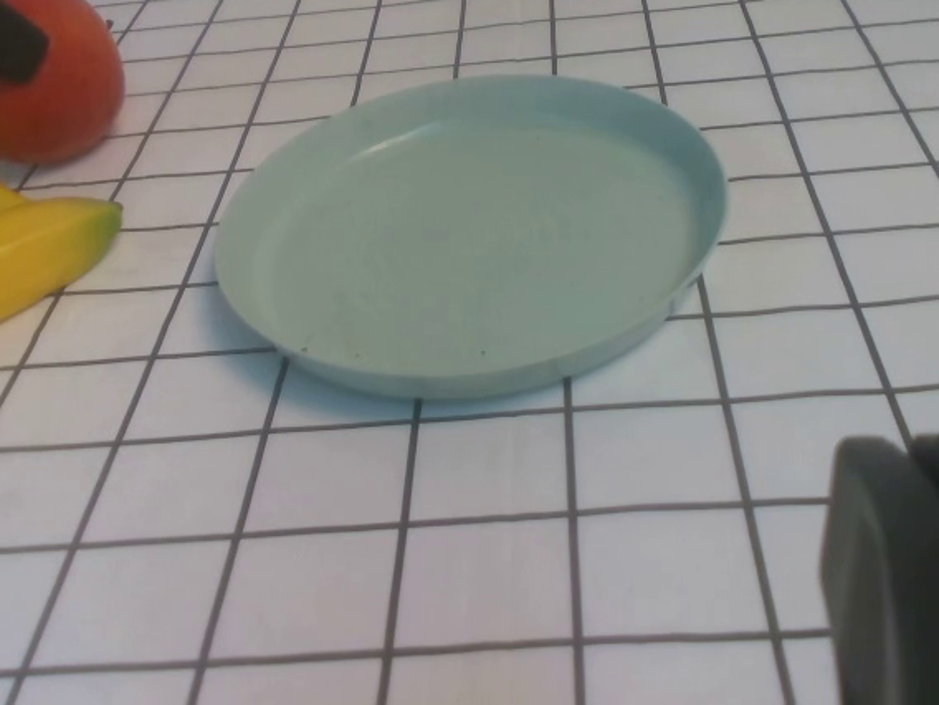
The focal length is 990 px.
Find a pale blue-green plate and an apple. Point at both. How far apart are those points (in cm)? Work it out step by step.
Pale blue-green plate: at (470, 234), depth ≈ 38.0 cm
Apple: at (58, 68), depth ≈ 42.8 cm
Difference across the image ≈ 19.2 cm
Depth difference = 42.8 - 38.0 = 4.8 cm
Straight-line distance = sqrt(difference across the image^2 + depth difference^2) = sqrt(19.2^2 + 4.8^2) = 19.8 cm
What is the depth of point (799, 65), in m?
0.467
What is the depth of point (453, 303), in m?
0.349
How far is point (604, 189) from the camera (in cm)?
39.4
